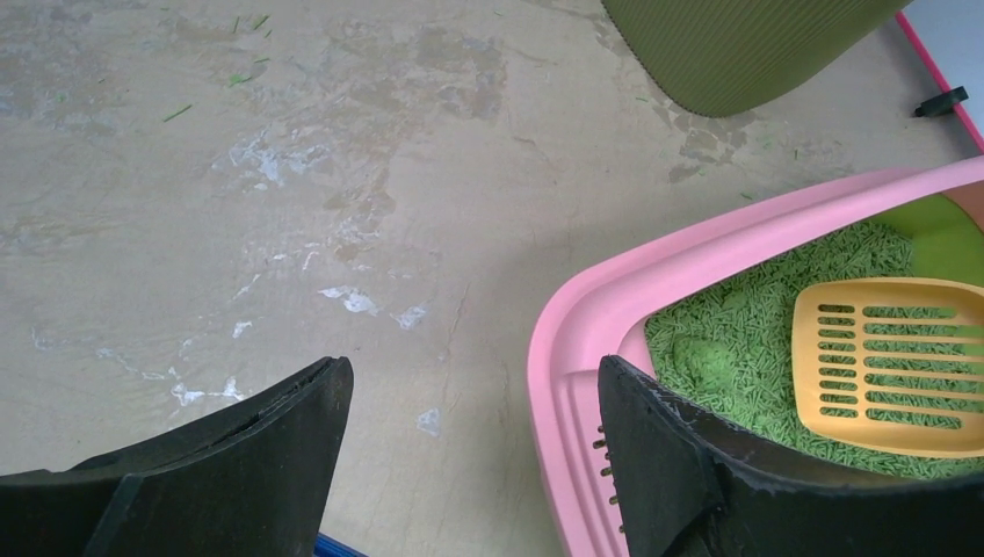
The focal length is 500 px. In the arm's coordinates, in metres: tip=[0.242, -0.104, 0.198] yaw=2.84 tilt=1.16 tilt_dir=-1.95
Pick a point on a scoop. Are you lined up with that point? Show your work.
Scoop: at (888, 362)
Spot straight below the gripper: (433, 411)
Offset right in the image ≈ 0.275 m
Offset up in the image ≈ 0.027 m
Image right, in the arm's axes = (cos(yaw), sin(yaw)) = (cos(2.84), sin(2.84)) = (-0.955, 0.297)
Image up, in the arm's axes = (-sin(yaw), cos(yaw)) = (-0.297, -0.955)
Move = offset right × image right + offset up × image up = 0.275 × (-0.955, 0.297) + 0.027 × (-0.297, -0.955) = (-0.271, 0.056) m
Goal = tip + move = (0.242, -0.104) + (-0.271, 0.056) = (-0.029, -0.048) m
Distance to move = √((-0.271)² + 0.056²) = 0.277 m
Lined up (within 0.02 m)? 0.277 ≥ 0.02, so no
